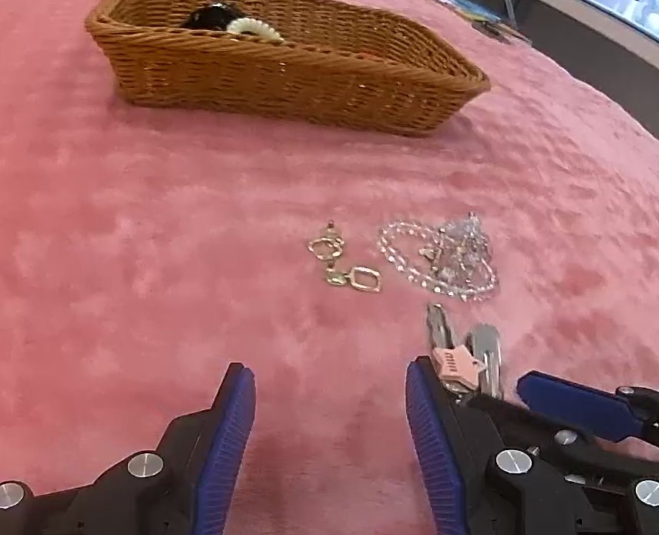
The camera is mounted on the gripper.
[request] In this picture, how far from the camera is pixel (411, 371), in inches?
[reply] ~4.6 inches
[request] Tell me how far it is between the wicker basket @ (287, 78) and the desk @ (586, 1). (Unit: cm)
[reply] ~157.7 centimeters
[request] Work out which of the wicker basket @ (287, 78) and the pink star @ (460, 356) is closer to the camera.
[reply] the pink star
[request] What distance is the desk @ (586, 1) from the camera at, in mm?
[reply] ~1287 millimeters
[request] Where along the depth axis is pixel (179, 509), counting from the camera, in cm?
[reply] ~7.0 centimeters
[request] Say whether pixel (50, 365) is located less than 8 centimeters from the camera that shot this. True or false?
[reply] false
